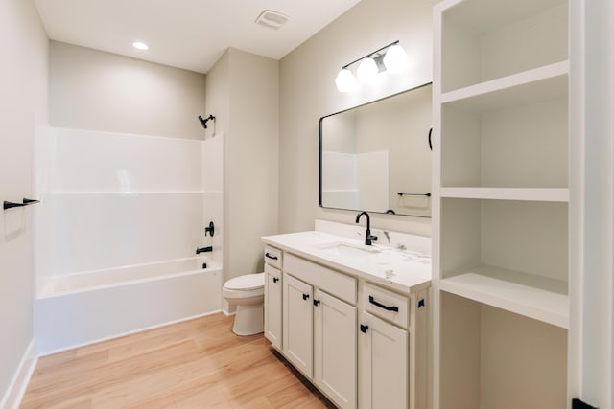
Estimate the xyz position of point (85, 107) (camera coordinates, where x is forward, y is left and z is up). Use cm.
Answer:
(310, 227, 99)

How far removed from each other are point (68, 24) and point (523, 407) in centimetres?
411

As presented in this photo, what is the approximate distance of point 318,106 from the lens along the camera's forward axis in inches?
107

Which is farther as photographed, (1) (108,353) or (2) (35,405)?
(1) (108,353)

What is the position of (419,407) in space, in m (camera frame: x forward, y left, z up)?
(1.28, -0.48, -0.86)

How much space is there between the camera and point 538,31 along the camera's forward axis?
1.27 meters

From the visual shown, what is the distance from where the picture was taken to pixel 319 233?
8.56 feet

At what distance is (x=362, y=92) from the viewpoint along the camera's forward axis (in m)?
2.26

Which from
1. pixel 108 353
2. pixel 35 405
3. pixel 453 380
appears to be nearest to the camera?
pixel 453 380

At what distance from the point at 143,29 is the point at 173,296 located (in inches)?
97.2

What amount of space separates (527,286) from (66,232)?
12.2 feet

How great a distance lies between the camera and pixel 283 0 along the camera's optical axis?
2.26m

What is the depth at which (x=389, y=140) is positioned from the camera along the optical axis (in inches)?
80.7

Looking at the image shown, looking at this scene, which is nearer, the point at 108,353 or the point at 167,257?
the point at 108,353

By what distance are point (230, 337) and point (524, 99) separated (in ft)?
8.60

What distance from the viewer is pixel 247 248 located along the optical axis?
3.13 metres

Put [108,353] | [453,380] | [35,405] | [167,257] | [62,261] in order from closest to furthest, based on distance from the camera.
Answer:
[453,380] → [35,405] → [108,353] → [62,261] → [167,257]

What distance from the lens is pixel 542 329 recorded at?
51.1 inches

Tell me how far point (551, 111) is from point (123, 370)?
296cm

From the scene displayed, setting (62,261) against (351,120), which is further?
(62,261)

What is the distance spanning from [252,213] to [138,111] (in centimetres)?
175

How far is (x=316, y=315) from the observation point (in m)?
1.80

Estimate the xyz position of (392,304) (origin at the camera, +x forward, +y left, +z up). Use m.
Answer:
(1.33, -0.38, -0.44)
